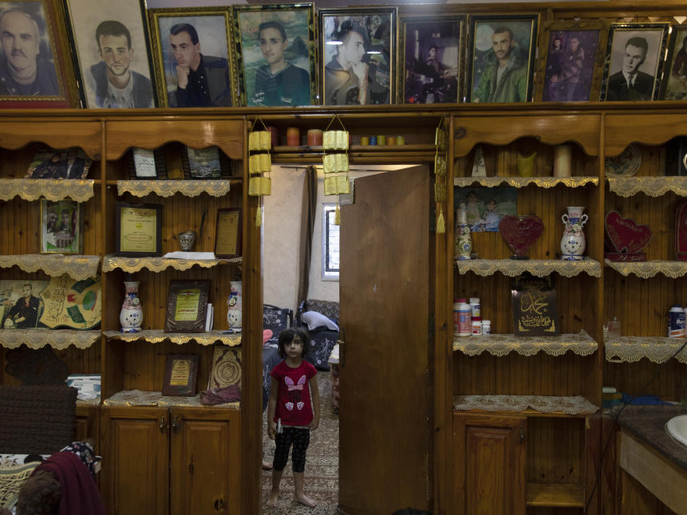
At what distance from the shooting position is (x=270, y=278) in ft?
22.8

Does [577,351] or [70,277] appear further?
[70,277]

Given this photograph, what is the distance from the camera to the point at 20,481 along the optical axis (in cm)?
201

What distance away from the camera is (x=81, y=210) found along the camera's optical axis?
3.05 metres

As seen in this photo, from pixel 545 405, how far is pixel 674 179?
4.37ft

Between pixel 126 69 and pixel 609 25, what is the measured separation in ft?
8.41

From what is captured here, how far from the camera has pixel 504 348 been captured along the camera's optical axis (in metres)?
2.56

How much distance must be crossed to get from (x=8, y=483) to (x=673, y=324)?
3191 millimetres

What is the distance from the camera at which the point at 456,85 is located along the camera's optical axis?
8.84 ft

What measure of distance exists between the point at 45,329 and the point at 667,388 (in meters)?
3.56

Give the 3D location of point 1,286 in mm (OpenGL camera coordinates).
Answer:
(-2032, -173, -3073)

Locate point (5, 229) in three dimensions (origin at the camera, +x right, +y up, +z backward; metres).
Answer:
(-2.03, 0.17, -3.11)

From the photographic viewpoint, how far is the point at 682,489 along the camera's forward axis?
6.08 feet

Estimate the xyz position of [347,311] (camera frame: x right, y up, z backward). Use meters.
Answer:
(0.03, -0.35, -3.25)

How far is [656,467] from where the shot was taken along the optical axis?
2055 millimetres

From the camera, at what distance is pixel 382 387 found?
9.82 feet

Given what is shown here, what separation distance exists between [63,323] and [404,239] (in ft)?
6.71

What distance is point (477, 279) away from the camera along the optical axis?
9.39 ft

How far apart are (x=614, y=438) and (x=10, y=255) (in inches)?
135

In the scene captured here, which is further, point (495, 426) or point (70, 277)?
point (70, 277)
